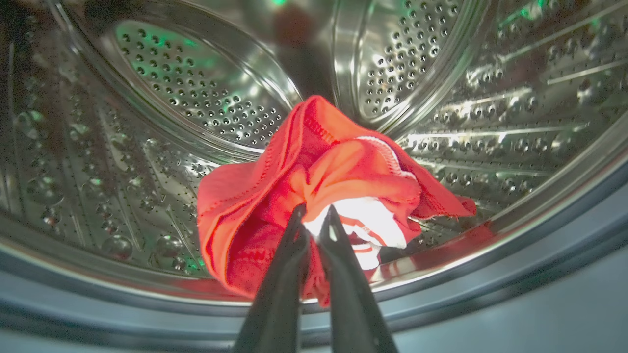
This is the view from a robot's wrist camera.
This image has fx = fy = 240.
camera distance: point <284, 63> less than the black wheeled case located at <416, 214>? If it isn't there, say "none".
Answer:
none
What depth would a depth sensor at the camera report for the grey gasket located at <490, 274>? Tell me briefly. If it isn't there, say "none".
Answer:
123 mm or so.
